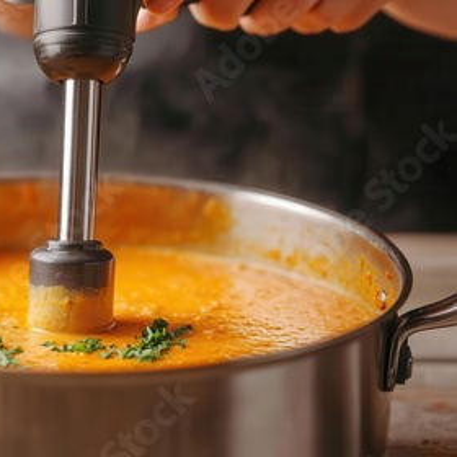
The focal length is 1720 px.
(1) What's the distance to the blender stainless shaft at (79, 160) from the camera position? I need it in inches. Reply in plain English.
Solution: From the lens, the blender stainless shaft at (79, 160) is about 25.6 in away.
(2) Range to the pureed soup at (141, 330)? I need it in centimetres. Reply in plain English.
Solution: Along the camera's viewing axis, the pureed soup at (141, 330) is 68.7 cm out.
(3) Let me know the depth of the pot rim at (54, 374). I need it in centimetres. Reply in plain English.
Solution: In this image, the depth of the pot rim at (54, 374) is roughly 54.5 cm.
